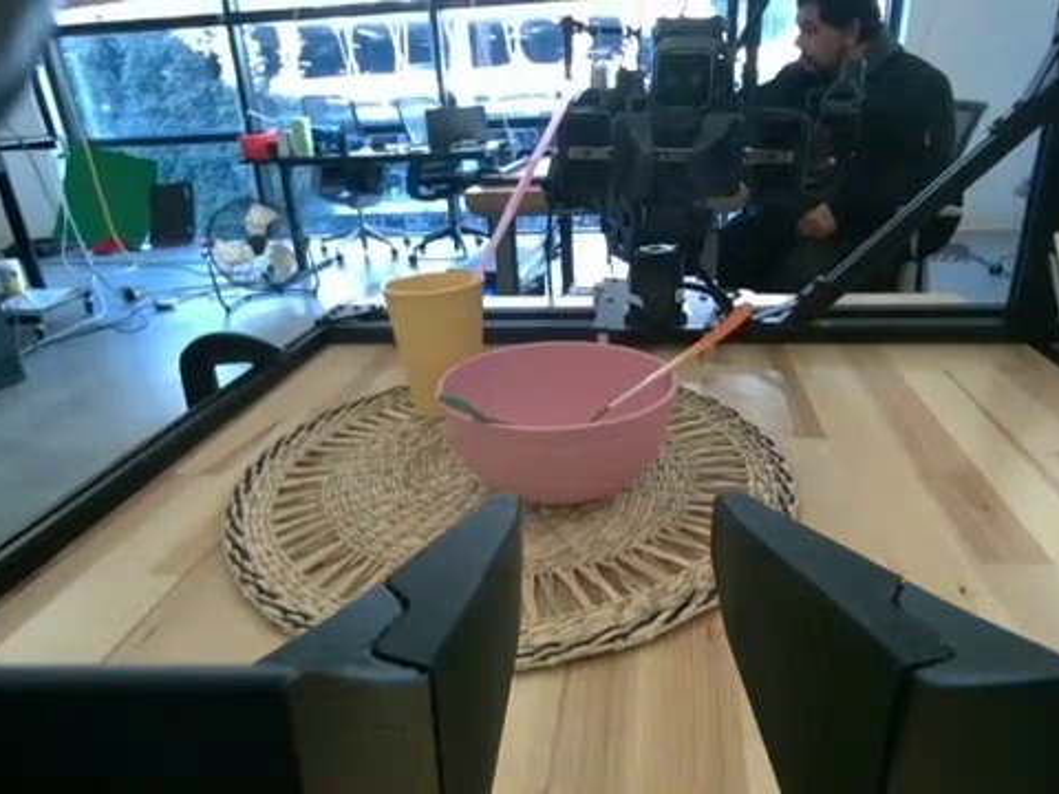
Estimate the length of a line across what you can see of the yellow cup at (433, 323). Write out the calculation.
Physical size ≈ 11.8 cm
Edge pixels: (433, 274), (433, 415)
Apparent size = 415 − 274 = 141 px
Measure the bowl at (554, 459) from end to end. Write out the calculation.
Physical size ≈ 13.0 cm
Edge pixels: (446, 423), (667, 423)
Apparent size = 667 − 446 = 221 px
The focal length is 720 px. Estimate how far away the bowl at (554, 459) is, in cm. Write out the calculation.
Distance = focal length × physical size / apparent size = 720 × 13.0 / 221 = 42.4 cm
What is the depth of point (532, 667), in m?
0.333
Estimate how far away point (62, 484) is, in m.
2.356
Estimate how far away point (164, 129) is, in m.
4.629
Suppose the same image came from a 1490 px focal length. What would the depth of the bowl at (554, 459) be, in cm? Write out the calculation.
Distance = focal length × physical size / apparent size = 1490 × 13.0 / 221 = 87.6 cm
